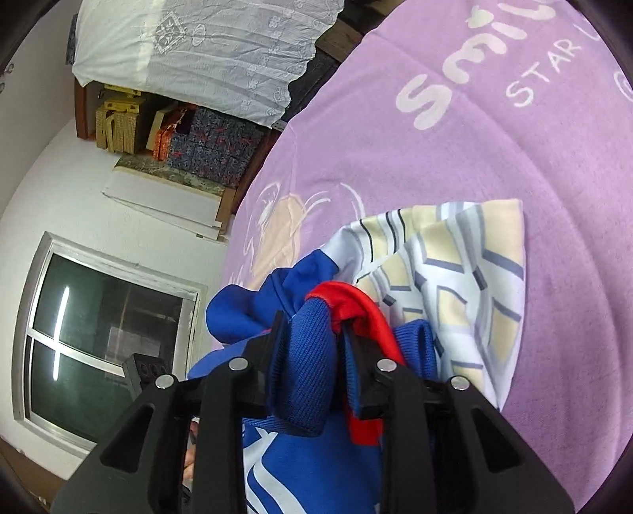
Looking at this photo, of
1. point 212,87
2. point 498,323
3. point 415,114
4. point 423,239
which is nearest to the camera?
point 498,323

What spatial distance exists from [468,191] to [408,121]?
0.093m

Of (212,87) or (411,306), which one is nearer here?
(411,306)

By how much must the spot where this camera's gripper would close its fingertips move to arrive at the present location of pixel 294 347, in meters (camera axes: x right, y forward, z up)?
(-0.010, -0.031, -0.001)

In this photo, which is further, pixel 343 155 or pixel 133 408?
pixel 343 155

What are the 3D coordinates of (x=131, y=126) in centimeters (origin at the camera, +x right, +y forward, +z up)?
(-101.6, 91.8, 73.9)

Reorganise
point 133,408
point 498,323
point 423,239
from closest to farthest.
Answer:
point 133,408 → point 498,323 → point 423,239

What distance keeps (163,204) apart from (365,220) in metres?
1.393

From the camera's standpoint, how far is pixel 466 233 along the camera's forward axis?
8.5 centimetres

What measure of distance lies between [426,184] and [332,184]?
118 mm

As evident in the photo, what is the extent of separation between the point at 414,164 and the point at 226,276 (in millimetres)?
539

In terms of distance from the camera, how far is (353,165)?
0.215m

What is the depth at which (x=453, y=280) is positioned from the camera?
90 millimetres

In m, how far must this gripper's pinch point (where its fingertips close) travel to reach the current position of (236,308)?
0.094

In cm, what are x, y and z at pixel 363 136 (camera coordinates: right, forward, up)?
(4.8, 21.3, 12.0)

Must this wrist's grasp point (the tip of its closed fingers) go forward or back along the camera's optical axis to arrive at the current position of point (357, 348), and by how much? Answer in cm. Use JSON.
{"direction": "back", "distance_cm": 4.2}

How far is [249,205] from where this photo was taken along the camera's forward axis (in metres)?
0.558

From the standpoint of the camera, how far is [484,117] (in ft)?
0.332

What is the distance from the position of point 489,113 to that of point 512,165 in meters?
0.042

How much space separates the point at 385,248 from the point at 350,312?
56 millimetres

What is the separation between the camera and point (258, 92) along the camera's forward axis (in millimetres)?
751

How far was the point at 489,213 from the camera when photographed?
0.075 meters

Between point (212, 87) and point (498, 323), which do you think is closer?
point (498, 323)

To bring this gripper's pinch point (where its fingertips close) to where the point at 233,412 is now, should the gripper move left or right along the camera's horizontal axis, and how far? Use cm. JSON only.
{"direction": "left", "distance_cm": 2.4}

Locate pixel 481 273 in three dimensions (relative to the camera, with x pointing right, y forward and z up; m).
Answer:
(0.067, 0.081, -0.006)

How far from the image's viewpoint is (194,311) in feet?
3.994

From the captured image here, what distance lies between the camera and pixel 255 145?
1.164m
